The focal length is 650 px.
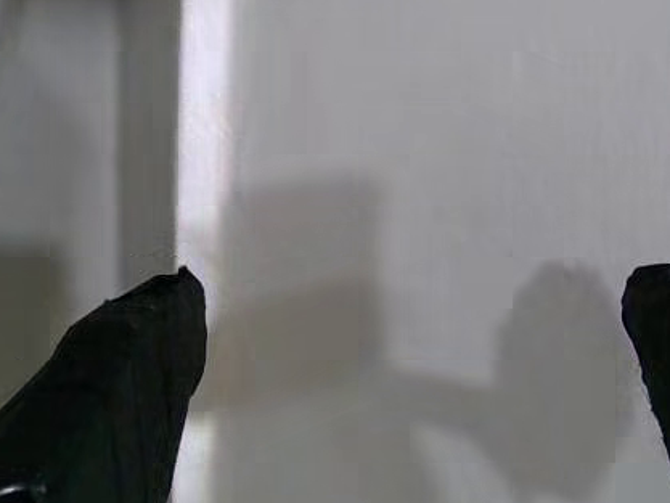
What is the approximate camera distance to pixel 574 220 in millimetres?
140

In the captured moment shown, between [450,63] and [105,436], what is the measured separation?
0.119 metres

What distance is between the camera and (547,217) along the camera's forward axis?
14.3 centimetres

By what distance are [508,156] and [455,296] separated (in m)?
0.036

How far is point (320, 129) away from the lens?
0.184m

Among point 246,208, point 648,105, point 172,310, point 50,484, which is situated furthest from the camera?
point 246,208

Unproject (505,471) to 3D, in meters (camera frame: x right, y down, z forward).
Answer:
(0.040, 0.052, 0.155)

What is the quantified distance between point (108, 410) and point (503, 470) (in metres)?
0.111

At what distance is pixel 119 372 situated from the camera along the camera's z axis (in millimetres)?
74

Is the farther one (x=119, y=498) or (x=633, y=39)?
(x=633, y=39)

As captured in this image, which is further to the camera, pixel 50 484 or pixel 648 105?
pixel 648 105

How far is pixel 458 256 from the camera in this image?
159 millimetres

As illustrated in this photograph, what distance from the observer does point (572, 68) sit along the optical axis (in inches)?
5.41

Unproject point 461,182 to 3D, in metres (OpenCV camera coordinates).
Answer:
(0.030, -0.016, 0.156)

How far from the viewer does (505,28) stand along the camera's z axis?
14.6cm

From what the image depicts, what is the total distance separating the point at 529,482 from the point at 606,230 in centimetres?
6.0

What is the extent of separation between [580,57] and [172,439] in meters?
0.110

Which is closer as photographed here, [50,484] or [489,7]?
[50,484]

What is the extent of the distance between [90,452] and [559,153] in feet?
0.365

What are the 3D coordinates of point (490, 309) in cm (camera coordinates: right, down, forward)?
(3.6, 1.4, 15.4)

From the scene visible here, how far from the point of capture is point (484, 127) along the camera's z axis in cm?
15.1

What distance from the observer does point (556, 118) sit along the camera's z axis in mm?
140

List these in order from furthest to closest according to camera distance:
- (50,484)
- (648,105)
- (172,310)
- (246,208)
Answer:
1. (246,208)
2. (648,105)
3. (172,310)
4. (50,484)
